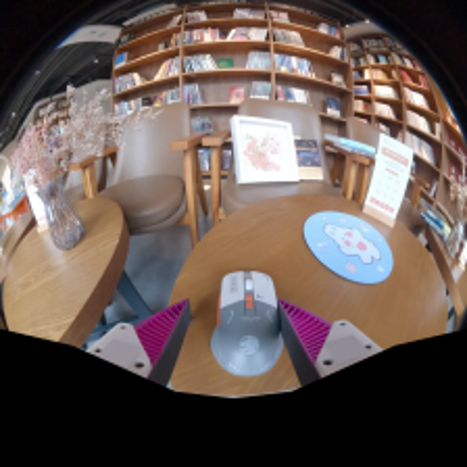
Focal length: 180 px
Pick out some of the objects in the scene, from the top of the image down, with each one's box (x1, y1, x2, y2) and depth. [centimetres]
1. book: [250, 81, 271, 100], 129.3 cm
2. book: [229, 85, 244, 104], 148.7 cm
3. book: [325, 96, 340, 117], 136.3 cm
4. brown leather chair: [221, 98, 342, 215], 77.9 cm
5. brown leather chair: [98, 102, 208, 246], 81.3 cm
6. white framed picture: [231, 115, 298, 183], 70.3 cm
7. book: [294, 140, 323, 179], 77.7 cm
8. book: [198, 148, 211, 171], 172.4 cm
9. round blue mouse pad: [304, 211, 394, 284], 28.4 cm

